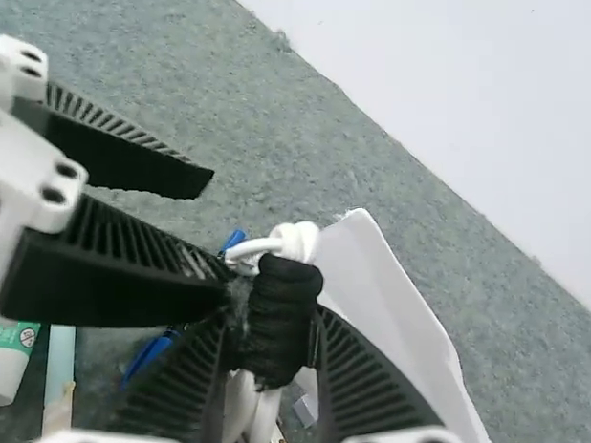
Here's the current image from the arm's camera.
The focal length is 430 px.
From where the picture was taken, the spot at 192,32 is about 0.447 m away.
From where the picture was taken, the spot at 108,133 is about 0.135 m away.
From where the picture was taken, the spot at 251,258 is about 0.128 m away.
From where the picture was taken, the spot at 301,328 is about 0.118 m away.
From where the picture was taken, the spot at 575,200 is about 0.384 m away.
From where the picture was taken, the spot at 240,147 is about 0.370 m away.
